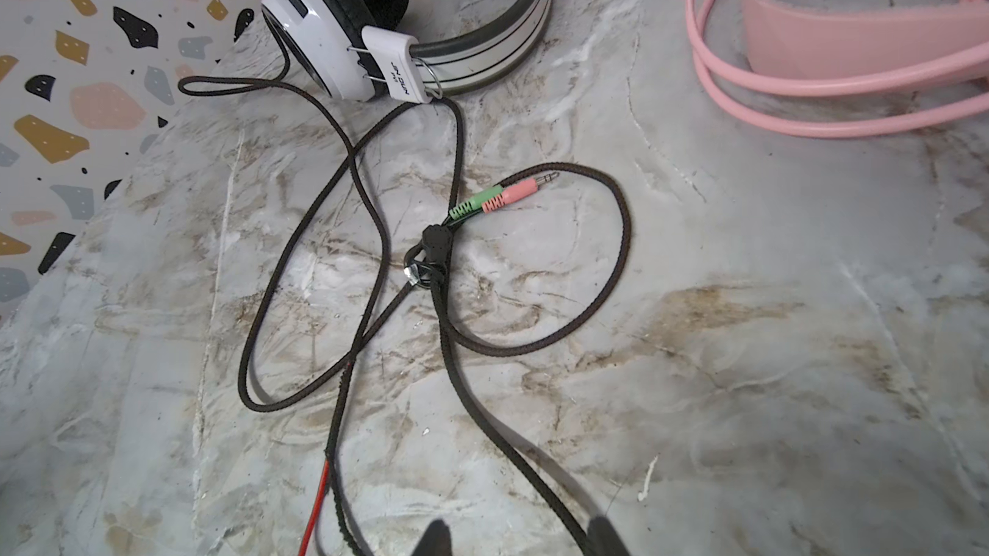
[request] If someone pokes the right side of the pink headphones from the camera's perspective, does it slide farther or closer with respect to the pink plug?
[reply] closer
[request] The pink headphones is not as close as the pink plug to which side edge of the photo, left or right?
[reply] left
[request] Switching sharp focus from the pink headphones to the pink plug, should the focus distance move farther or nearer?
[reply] farther
